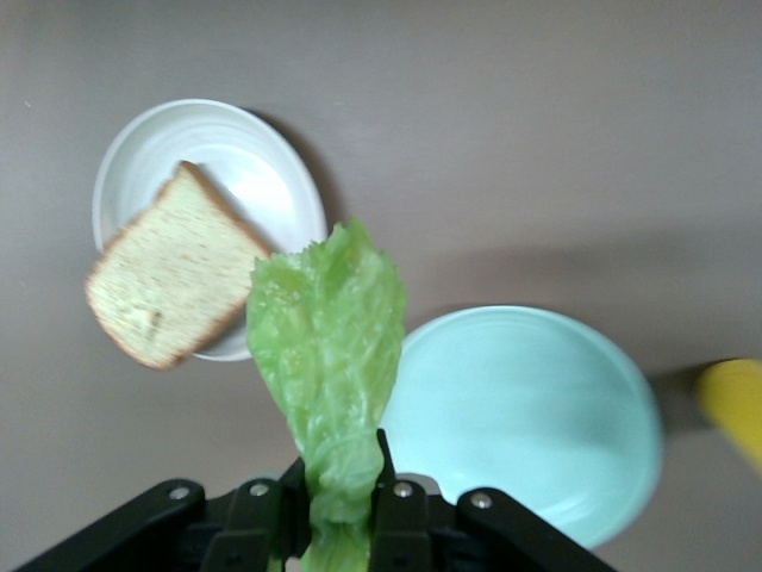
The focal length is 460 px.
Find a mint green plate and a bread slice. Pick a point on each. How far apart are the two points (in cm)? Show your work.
Mint green plate: at (514, 399), depth ≈ 33.9 cm
Bread slice: at (168, 285), depth ≈ 35.4 cm
Offset across the image ≈ 27.6 cm
Depth offset = 35.4 − 33.9 = 1.5 cm
Total distance = √(offset across the image² + depth offset²) = √(27.6² + 1.5²) = 27.6 cm
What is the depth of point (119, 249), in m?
0.357
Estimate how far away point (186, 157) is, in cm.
36.2
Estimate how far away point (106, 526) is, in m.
0.102
